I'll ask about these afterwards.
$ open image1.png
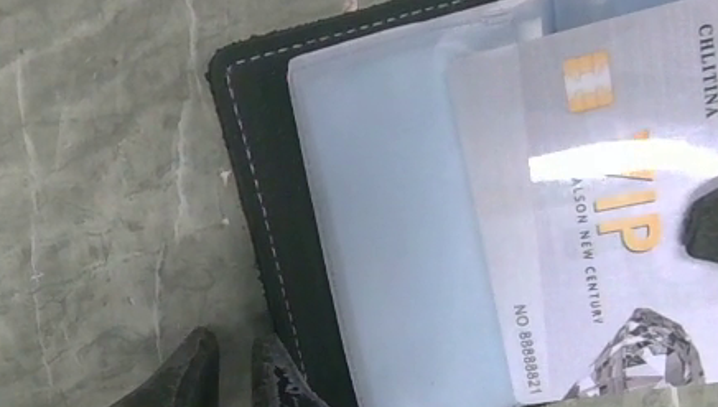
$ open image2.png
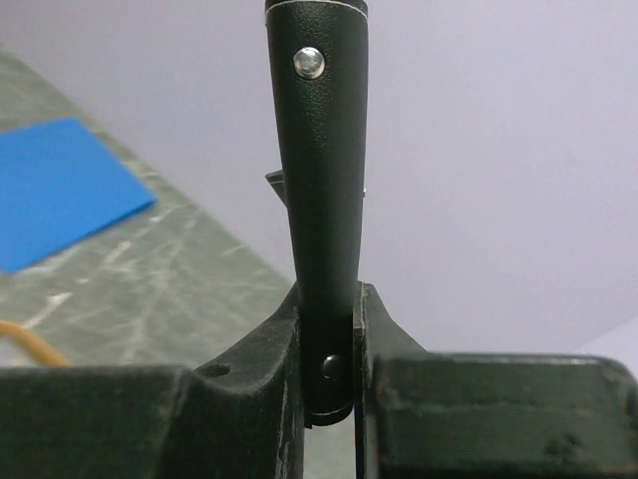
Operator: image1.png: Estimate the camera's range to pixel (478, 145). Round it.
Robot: around 6 in
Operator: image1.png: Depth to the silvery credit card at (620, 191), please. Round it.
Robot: around 6 in
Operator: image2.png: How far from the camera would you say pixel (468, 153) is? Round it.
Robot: around 24 in
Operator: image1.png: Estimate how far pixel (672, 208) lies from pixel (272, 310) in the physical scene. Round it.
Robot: around 4 in
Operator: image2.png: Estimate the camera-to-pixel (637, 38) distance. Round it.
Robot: around 20 in
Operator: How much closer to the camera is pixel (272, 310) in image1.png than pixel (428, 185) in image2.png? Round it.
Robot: 20 in
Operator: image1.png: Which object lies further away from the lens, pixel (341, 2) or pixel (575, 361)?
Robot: pixel (575, 361)
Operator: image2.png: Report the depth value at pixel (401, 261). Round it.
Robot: around 28 in
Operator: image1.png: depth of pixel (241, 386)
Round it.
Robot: around 6 in
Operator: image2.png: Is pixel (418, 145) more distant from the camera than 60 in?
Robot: no
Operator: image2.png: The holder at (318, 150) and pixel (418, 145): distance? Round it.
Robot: around 22 in
